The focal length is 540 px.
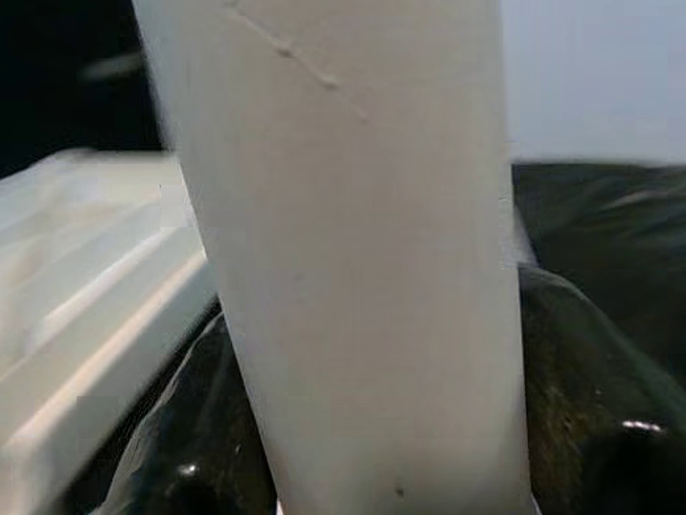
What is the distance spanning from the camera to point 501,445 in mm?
67

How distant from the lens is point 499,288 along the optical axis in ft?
0.206

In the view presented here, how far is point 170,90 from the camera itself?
0.059m

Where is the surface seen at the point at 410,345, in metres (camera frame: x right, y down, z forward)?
(0.007, 0.009, 0.059)

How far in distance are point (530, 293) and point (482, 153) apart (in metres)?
0.024

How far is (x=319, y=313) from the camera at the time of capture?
0.058m

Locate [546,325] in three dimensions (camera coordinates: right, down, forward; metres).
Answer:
(0.025, 0.008, 0.068)

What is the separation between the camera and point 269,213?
0.185 ft

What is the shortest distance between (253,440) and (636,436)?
4.3 centimetres

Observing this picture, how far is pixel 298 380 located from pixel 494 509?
0.099 ft

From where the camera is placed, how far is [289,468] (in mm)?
68

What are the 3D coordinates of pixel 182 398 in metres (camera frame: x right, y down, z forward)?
(-0.019, 0.017, 0.064)

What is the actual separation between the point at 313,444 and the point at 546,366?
3.0 cm

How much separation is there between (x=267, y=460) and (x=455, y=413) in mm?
25

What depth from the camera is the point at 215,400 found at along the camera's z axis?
63mm

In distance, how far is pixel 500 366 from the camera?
0.212 feet

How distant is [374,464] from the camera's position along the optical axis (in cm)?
6.3
